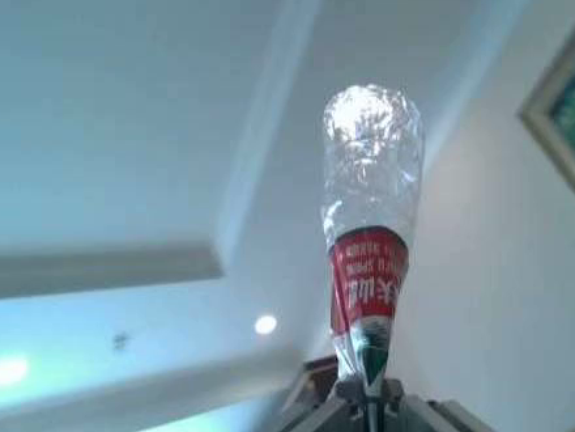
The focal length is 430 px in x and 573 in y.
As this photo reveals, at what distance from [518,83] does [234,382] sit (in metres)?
2.112

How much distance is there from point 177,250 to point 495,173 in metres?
1.486

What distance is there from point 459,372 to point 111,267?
1614 mm

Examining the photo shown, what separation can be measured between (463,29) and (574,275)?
0.901 metres

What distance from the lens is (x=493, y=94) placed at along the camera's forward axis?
178.5 centimetres

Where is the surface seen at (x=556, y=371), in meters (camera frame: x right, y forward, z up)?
(1.041, 1.507, -0.449)

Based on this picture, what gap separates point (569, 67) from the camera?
4.885 ft

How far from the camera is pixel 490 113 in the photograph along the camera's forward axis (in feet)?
5.878

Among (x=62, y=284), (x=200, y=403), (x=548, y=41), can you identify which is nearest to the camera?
(x=548, y=41)

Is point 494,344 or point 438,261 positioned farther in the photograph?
point 438,261

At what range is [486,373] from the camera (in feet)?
5.792

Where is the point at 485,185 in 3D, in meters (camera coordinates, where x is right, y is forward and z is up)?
(0.881, 1.808, 0.104)

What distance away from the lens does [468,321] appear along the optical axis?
1.855 meters

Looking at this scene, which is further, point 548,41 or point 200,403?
point 200,403

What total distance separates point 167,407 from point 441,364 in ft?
5.249

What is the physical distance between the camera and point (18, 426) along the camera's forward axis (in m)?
2.241

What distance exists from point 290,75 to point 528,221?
41.30 inches

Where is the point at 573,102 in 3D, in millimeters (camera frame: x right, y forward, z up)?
(1060, 1479, 318)

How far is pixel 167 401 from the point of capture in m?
2.578

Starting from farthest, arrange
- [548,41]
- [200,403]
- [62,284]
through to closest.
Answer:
[200,403]
[62,284]
[548,41]

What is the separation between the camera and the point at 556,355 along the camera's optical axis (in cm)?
151.2

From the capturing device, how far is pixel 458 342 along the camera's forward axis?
1.902 metres
